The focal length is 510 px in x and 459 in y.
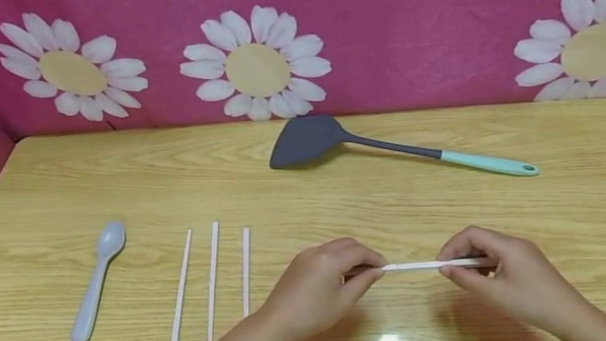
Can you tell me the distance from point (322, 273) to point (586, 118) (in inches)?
17.39

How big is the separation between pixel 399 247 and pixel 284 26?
0.302 meters

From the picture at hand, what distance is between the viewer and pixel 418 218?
56.5cm

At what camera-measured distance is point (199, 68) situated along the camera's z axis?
63.1 cm

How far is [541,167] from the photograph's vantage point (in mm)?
594

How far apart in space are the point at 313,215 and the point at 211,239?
122mm

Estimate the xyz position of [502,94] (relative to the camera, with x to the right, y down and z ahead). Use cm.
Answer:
(25.0, -10.5, 65.7)

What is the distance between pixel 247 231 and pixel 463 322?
24.9 centimetres

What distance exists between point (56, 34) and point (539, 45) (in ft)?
1.810

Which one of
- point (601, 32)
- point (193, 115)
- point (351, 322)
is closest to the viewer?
point (351, 322)

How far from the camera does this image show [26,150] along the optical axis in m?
0.714

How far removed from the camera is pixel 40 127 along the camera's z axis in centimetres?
71.3

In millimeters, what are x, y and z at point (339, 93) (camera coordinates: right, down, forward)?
(45, -108, 653)

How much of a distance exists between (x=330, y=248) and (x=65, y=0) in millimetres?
398

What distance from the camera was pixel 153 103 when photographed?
668mm

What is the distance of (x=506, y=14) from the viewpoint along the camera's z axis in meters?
0.582

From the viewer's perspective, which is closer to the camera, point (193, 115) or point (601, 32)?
point (601, 32)

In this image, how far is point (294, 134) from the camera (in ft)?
2.180

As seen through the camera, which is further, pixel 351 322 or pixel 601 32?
pixel 601 32

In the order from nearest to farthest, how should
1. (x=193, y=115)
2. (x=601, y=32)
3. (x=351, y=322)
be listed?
1. (x=351, y=322)
2. (x=601, y=32)
3. (x=193, y=115)

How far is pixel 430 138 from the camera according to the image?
2.108 feet

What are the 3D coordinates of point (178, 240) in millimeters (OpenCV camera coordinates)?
(-146, 91, 586)
